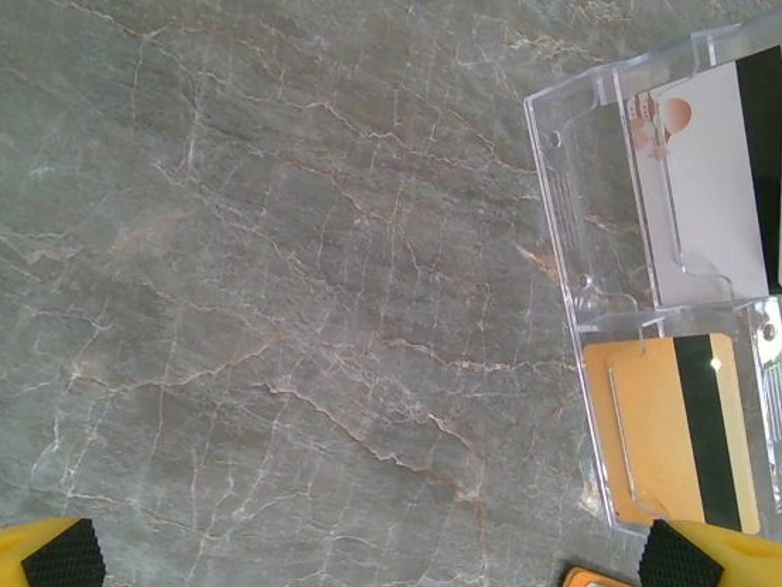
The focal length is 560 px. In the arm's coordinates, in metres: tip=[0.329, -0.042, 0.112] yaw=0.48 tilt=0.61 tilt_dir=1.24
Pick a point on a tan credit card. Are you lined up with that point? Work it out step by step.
Tan credit card: at (668, 396)
Where the gripper would land, going straight down: (235, 433)
Gap right in the picture ≈ 0.166 m
Gap up in the picture ≈ 0.004 m
Picture right, in the arm's axes = (cos(yaw), sin(yaw)) = (cos(0.48), sin(0.48)) = (0.887, 0.462)
Picture up, in the arm's axes = (-sin(yaw), cos(yaw)) = (-0.462, 0.887)
Move = gap right × picture right + gap up × picture up = 0.166 × (0.887, 0.462) + 0.004 × (-0.462, 0.887) = (0.145, 0.080) m
Target = tip + move = (0.329, -0.042) + (0.145, 0.080) = (0.474, 0.038) m
Distance to move = √(0.145² + 0.080²) = 0.166 m
Lined up (within 0.02 m)? 0.166 ≥ 0.02, so no
